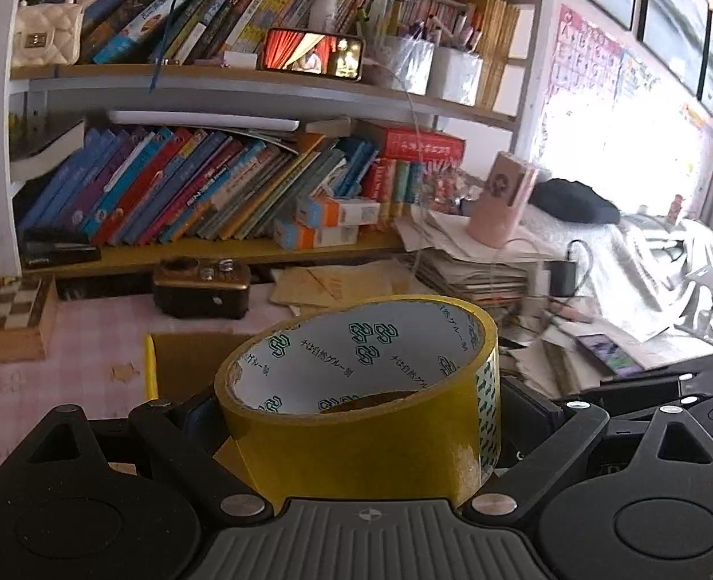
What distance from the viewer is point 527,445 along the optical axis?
109mm

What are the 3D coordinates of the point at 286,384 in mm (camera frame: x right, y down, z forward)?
(-24, 33, 145)

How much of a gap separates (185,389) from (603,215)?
4.530 ft

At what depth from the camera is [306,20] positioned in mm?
595

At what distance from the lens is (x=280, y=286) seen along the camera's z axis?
0.666m

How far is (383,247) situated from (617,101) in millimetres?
1387

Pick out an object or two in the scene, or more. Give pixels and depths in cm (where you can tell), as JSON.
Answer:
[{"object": "tape", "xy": [378, 408]}, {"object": "box", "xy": [183, 357], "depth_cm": 33.1}]

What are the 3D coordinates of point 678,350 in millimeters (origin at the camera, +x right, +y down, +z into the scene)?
(1299, 255, 1360)

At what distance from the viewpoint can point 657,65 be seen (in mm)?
1451

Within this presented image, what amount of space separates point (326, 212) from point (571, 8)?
119.3cm

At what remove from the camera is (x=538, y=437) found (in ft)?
0.342

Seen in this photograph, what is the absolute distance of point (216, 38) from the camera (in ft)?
1.808

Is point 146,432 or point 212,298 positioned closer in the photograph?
point 146,432

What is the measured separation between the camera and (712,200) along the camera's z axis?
97.66 inches

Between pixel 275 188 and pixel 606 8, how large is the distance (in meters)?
1.442

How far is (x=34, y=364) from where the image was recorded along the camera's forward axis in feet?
1.298

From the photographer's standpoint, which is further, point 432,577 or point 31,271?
point 31,271

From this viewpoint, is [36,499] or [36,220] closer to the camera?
[36,499]
